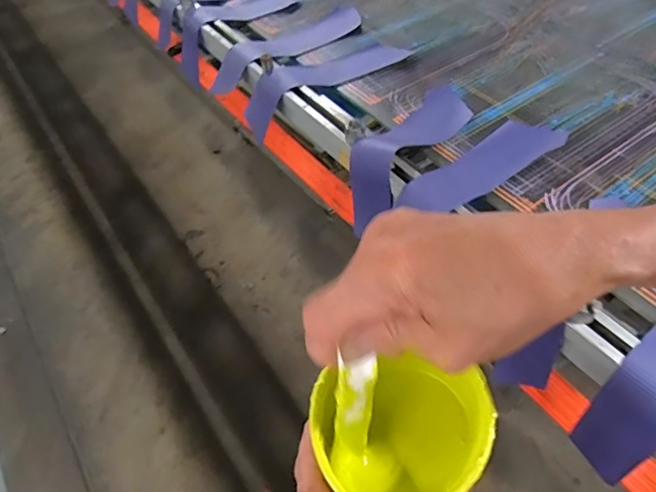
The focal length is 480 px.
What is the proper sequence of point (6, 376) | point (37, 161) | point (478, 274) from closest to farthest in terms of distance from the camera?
point (478, 274)
point (6, 376)
point (37, 161)

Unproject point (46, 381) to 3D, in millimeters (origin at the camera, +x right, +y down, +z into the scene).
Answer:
(-753, 364, 1292)

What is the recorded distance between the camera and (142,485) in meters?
1.150

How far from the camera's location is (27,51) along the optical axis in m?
2.238

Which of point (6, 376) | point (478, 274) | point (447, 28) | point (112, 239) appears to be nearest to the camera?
point (478, 274)

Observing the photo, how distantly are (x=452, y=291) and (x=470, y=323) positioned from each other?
15mm

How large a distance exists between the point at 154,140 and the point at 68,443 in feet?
3.643

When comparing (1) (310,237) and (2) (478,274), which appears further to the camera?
(1) (310,237)

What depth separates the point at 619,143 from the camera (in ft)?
2.745

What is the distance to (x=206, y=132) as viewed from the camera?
6.048 feet

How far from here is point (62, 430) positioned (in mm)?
1210

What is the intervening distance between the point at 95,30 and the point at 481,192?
7.616 feet

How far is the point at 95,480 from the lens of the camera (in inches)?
45.39

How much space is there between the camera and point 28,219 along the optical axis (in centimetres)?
163.3

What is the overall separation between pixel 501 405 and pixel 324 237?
0.701m

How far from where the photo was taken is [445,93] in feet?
3.109

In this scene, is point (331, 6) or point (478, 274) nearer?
point (478, 274)

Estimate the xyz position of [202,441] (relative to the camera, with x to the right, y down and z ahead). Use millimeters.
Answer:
(-316, 492, 1216)

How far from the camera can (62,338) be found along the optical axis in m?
1.374

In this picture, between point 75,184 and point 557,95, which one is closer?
point 557,95

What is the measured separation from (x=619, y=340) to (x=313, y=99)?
2.119 feet

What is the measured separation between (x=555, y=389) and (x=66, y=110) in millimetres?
2025

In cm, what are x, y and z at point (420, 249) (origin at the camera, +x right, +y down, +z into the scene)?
(3.8, 0.1, 19.7)
